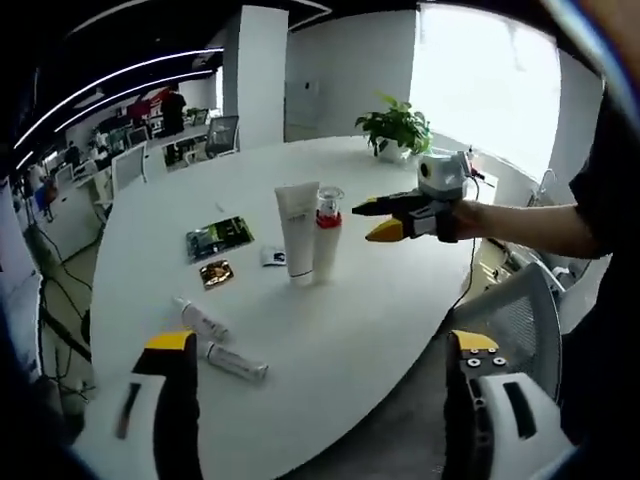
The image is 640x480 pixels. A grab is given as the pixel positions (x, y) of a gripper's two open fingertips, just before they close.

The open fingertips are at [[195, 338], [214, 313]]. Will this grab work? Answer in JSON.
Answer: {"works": true}

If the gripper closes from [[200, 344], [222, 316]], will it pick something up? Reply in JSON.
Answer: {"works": true}

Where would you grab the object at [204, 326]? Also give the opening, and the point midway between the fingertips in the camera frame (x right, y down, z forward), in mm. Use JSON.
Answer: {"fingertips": [[184, 331], [204, 308]], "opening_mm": 56, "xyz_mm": [-211, 130, 278]}

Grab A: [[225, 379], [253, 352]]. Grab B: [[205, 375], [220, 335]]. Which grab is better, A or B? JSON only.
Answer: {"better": "A", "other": "blocked"}

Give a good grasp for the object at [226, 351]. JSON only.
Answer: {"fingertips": [[229, 378], [241, 351]]}

